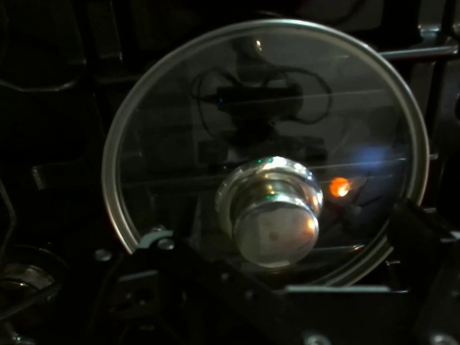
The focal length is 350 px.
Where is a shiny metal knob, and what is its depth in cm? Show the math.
Pixel: (270, 192)
Endpoints: (240, 166), (307, 253)
Apparent size = √((307 - 240)² + (253 - 166)²) = 110 px
Actual size ≈ 5.8 cm
Distance from the camera = focal length × actual size / apparent size = 350 × 5.8 / 110 = 18.5 cm
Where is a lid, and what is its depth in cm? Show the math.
Pixel: (274, 90)
Endpoints: (116, 114), (425, 182)
Apparent size = √((425 - 116)² + (182 - 114)²) = 316 px
Actual size ≈ 18.4 cm
Distance from the camera = focal length × actual size / apparent size = 350 × 18.4 / 316 = 20.4 cm
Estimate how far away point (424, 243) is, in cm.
13.0
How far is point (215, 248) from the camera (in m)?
0.25
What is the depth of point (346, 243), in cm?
25.0
